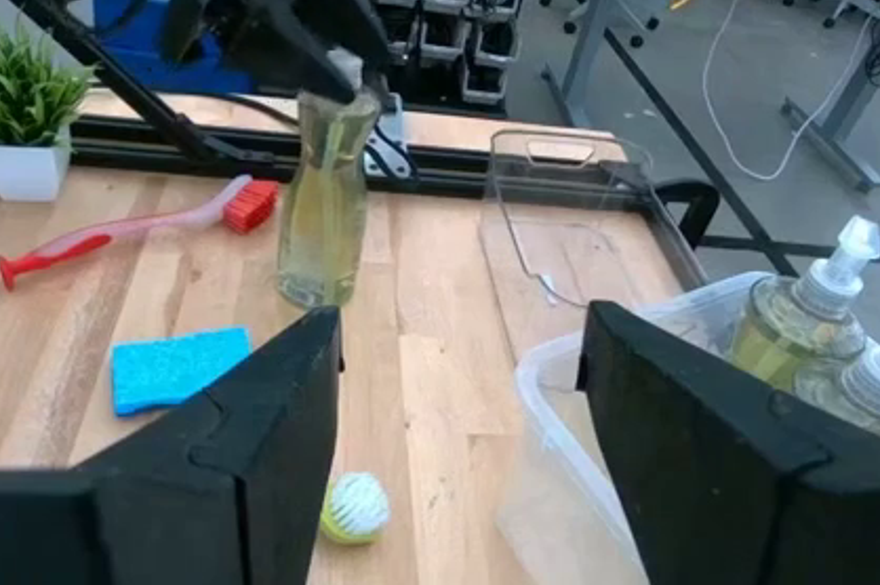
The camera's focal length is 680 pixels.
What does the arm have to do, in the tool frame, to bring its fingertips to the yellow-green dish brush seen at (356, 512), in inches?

left by 1.3in; down by 10.5in; forward by 9.2in

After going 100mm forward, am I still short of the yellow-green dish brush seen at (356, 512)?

yes

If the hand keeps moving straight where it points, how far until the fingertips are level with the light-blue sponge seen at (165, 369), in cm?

about 34.0cm

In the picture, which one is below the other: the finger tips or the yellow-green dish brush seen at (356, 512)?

the yellow-green dish brush seen at (356, 512)

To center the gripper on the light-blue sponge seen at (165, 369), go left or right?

left

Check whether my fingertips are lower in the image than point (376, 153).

yes

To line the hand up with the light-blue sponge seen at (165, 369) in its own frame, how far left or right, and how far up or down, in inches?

left by 7.1in; down by 9.1in

